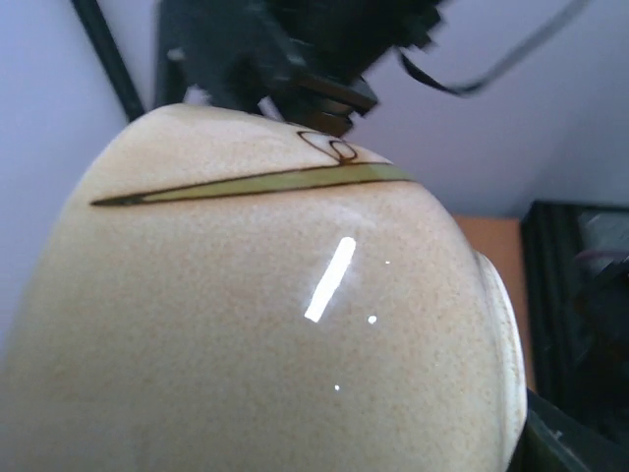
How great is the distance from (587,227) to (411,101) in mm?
323

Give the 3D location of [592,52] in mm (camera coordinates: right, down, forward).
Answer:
(338, -222, 459)

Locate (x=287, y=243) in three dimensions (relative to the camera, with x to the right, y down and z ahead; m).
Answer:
(-0.004, 0.001, 0.062)

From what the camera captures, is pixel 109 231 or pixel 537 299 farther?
pixel 537 299

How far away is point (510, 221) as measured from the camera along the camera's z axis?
61.2cm

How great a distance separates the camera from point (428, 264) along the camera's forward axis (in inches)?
2.62

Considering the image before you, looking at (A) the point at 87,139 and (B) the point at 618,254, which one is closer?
(B) the point at 618,254

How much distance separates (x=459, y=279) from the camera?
0.224ft

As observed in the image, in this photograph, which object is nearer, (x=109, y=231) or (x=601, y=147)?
(x=109, y=231)

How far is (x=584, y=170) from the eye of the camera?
1.835ft

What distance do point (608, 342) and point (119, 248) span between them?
0.373m

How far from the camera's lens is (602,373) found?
34.1cm

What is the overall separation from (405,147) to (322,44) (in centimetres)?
49.4

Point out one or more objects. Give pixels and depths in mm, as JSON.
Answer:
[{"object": "bowl", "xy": [296, 325], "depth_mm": 57}]

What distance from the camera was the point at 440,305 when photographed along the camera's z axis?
0.209 ft

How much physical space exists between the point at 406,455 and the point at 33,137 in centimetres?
73.2

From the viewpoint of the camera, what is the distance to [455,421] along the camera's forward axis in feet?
0.186

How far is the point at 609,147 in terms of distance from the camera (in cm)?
52.7
